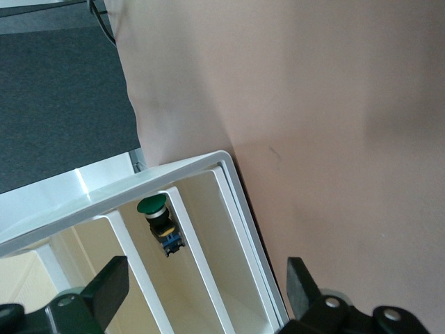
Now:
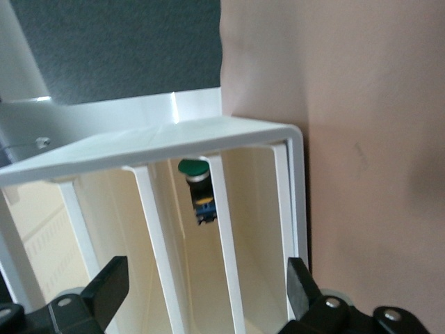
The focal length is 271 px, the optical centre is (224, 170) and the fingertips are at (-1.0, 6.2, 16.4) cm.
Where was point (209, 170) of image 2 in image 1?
[167, 202]
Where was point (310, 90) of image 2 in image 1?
[226, 122]
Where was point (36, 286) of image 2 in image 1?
out of view
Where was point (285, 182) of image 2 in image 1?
[229, 194]
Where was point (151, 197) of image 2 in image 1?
[127, 236]
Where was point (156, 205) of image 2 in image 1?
[132, 241]
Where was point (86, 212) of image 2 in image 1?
[66, 270]
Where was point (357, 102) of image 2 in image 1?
[261, 120]
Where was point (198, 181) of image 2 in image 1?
[158, 216]
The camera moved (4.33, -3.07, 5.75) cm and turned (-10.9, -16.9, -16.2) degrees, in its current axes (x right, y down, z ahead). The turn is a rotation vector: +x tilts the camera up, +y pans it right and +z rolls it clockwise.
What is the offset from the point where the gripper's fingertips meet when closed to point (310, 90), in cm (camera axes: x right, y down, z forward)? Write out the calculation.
In image 1: (226, 122)
Lens distortion: small
Corrected for the turn = (226, 122) rotated by (10.9, 16.9, 16.2) degrees = (333, 77)
Shift in x = 333 - 310 = 23 px
Pixels from centre = 333 - 224 = 109 px
Depth = (focal length * move right - pixels from centre * move ahead) / shift = (271 * 4.33 - 109 * 5.75) / 23 = (1173.43 - 626.75) / 23 = 546.68 / 23 = 23.8 cm
Right of the camera = (x - centre x) * depth / focal length = (310 - 224) * 23.8 / 271 = 7.6 cm
Down from the camera = (y - centre y) * depth / focal length = (90 - 170) * 23.8 / 271 = -7.0 cm
Offset = (right, down, depth) - fingertips = (7.6, -7.0, 23.8) - (-1.0, 6.2, 16.4) = (8.6, -13.2, 7.4) cm
Between the fingers? no
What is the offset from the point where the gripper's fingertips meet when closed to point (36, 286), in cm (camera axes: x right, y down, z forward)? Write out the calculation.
In image 1: out of view, so can't triangulate
Estimated depth ≈ 26.5 cm
Right of the camera ≈ -18.7 cm
Down from the camera ≈ 11.5 cm
Offset = (right, down, depth) - fingertips = (-18.7, 11.5, 26.5) - (-1.0, 6.2, 16.4) = (-17.7, 5.3, 10.1) cm
Between the fingers? no
